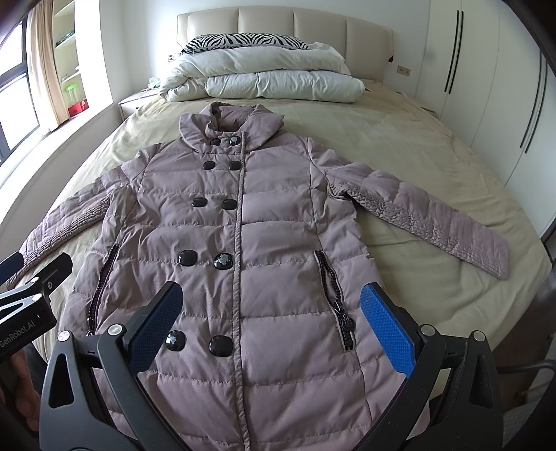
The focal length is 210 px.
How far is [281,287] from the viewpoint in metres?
0.250

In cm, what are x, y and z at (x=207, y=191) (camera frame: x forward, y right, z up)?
(37.8, -11.7, 5.7)

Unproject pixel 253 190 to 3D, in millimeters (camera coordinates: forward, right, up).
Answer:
(387, -33, 59)

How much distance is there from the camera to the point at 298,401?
161mm

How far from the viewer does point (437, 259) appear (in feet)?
0.990

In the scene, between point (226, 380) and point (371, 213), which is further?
point (371, 213)

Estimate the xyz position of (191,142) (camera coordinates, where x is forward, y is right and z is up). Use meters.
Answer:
(0.460, -0.190, 0.191)

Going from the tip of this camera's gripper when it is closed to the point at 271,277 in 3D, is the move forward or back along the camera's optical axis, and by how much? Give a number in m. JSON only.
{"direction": "forward", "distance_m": 0.132}

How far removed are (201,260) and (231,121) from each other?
39.8 cm

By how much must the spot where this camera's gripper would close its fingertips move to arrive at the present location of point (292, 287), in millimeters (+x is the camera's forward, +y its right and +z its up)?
(121, 24, -41)

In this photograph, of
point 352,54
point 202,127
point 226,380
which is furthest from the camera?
point 352,54

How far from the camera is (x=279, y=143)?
0.478 metres

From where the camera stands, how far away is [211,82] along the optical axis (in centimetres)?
80.3

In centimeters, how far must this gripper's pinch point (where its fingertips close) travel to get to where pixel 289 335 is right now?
12.2

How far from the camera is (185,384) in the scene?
163 millimetres

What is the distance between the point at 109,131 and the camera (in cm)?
130.0

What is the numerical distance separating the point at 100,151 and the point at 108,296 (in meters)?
0.602

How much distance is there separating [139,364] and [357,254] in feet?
0.980

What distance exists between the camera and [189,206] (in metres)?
0.344

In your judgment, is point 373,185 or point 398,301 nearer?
point 398,301

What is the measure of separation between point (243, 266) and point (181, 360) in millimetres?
148

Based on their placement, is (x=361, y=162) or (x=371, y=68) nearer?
(x=361, y=162)

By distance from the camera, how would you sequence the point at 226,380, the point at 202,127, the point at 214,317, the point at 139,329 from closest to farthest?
the point at 139,329
the point at 226,380
the point at 214,317
the point at 202,127

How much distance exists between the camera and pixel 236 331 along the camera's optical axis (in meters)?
0.215

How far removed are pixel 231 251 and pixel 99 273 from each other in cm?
21.4

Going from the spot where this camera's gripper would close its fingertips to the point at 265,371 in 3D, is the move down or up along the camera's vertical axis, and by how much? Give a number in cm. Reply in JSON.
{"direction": "down", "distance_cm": 11.7}

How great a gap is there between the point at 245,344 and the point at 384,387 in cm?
17.2
